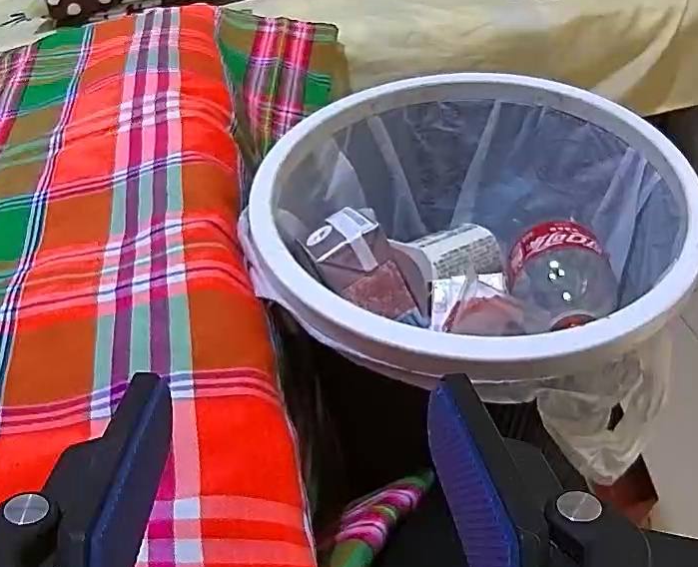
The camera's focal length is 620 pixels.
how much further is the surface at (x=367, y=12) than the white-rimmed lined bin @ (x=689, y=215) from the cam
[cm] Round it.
The surface at (x=367, y=12) sits 44 cm further back.
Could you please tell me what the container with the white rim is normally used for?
Holding rubbish
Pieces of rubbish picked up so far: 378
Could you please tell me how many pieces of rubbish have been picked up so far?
378 pieces
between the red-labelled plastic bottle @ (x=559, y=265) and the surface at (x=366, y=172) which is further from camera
The surface at (x=366, y=172) is the farther one.
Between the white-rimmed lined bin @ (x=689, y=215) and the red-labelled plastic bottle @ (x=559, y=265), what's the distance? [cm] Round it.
7 cm or so.
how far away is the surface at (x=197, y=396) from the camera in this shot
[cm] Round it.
Depth: 22 cm.
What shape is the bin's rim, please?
Round
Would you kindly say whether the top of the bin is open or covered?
Open
